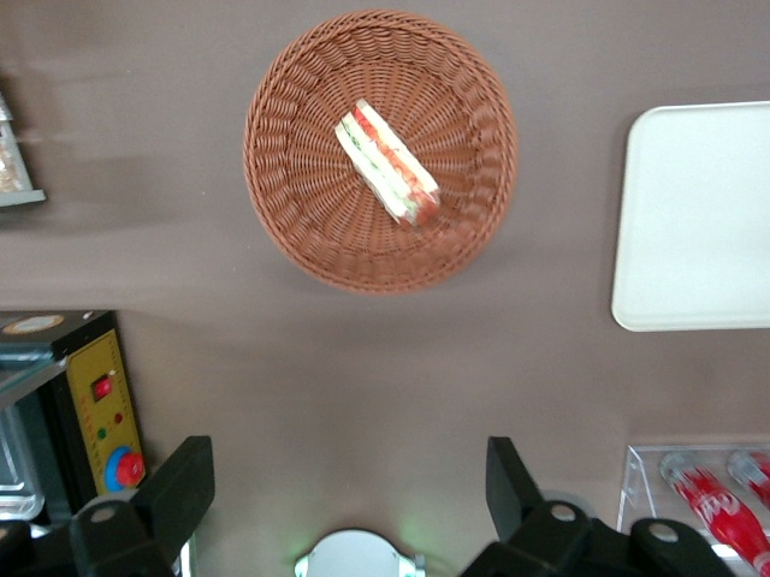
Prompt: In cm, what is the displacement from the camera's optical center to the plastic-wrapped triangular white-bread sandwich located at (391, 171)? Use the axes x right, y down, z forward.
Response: 0.3, -12.1, 45.7

